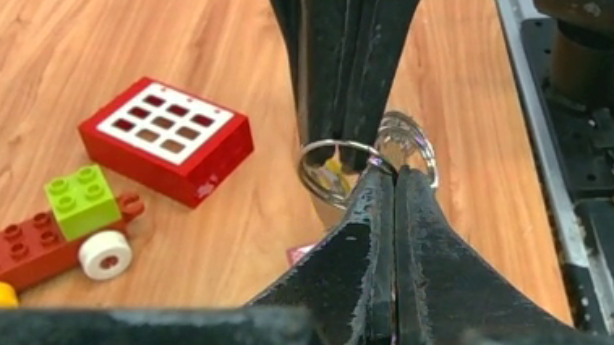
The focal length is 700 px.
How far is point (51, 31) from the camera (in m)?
0.610
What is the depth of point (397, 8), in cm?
13.2
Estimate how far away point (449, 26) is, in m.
0.610
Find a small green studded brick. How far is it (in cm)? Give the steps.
Location: (83, 201)
Edges: (69, 176), (96, 231)
Apparent span = √((96 − 69)² + (231 − 176)²) = 61 px
Real span ≈ 3.7 cm
Depth = focal length × real span ÷ apparent span = 700 × 3.7 ÷ 61 = 42.5 cm
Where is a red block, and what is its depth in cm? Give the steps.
Location: (169, 140)
Edges: (101, 108), (234, 169)
Apparent span = √((234 − 101)² + (169 − 108)²) = 146 px
Real span ≈ 10.1 cm
Depth = focal length × real span ÷ apparent span = 700 × 10.1 ÷ 146 = 48.4 cm
